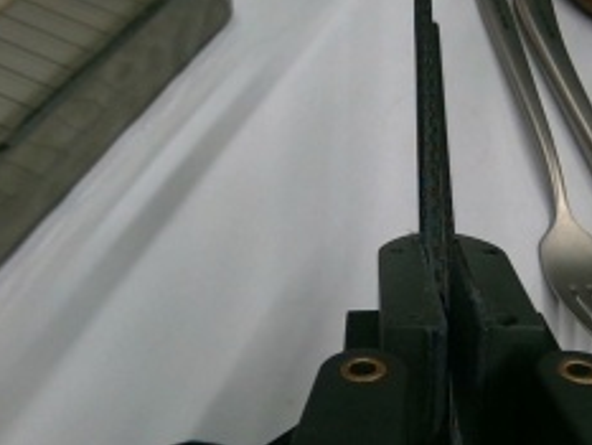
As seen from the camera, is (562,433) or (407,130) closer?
(562,433)

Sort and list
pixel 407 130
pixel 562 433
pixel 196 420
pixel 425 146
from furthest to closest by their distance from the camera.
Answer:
pixel 407 130
pixel 196 420
pixel 425 146
pixel 562 433

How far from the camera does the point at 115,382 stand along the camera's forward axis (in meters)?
0.150

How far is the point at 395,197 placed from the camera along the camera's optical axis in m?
0.179

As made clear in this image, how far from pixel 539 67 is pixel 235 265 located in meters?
0.145

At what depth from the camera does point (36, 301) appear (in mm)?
162

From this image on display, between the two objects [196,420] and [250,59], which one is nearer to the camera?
[196,420]

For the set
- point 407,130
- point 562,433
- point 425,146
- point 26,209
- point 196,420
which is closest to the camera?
point 562,433

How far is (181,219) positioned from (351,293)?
0.187 feet

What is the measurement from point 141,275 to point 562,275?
0.415ft

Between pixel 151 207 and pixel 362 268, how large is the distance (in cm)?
6.7

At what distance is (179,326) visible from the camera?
0.158 metres

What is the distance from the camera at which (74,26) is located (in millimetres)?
218

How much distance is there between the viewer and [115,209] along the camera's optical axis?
0.178 meters

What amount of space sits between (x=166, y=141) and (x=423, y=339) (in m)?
0.138

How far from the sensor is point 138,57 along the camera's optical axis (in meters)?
0.182

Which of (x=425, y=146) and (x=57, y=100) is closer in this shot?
(x=425, y=146)

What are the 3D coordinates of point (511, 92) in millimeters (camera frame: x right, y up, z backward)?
(83, 50, -204)

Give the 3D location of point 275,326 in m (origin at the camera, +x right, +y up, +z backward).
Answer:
(-0.005, -0.029, -0.157)

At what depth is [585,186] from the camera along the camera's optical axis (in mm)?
181

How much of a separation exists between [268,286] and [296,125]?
62mm

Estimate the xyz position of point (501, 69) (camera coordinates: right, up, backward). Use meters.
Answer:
(0.082, 0.061, -0.211)

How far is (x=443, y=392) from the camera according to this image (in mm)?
77
